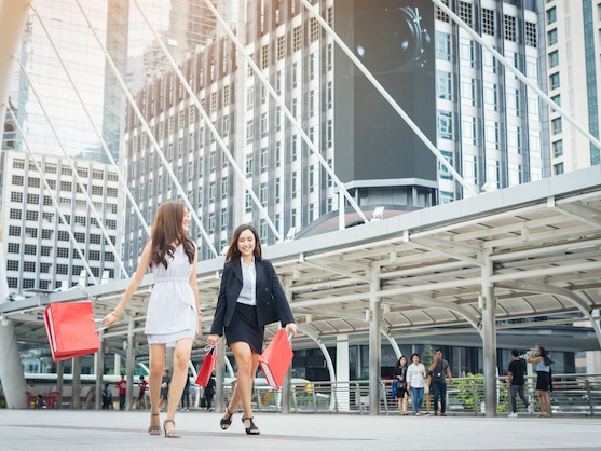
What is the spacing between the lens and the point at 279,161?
2747 inches

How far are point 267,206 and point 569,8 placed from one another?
32.0 meters

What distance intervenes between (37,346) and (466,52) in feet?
115

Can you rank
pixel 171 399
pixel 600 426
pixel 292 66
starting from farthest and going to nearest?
pixel 292 66, pixel 600 426, pixel 171 399

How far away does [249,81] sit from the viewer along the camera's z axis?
7553 cm

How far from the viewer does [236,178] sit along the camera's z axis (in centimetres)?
7497

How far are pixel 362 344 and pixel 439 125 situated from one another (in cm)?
1578

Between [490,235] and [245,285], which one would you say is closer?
[245,285]

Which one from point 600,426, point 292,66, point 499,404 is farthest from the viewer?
point 292,66

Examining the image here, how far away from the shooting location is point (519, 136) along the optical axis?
2528 inches

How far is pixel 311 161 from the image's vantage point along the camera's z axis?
64.9 m

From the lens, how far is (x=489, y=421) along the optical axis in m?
12.3

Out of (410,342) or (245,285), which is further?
(410,342)

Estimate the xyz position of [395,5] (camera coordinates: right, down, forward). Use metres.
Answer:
(6.36, -14.72, 59.58)

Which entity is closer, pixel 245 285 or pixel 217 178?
pixel 245 285

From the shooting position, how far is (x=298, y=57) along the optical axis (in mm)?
68753

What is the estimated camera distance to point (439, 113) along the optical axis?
199 ft

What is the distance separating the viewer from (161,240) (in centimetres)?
691

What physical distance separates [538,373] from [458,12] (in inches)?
1934

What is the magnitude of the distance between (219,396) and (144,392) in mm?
11539

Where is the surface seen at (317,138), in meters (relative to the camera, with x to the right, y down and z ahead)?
(1.25, -6.30, 64.49)

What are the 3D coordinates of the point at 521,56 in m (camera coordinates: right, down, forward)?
(16.64, -12.71, 66.83)

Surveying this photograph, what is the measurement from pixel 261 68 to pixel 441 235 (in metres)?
59.0
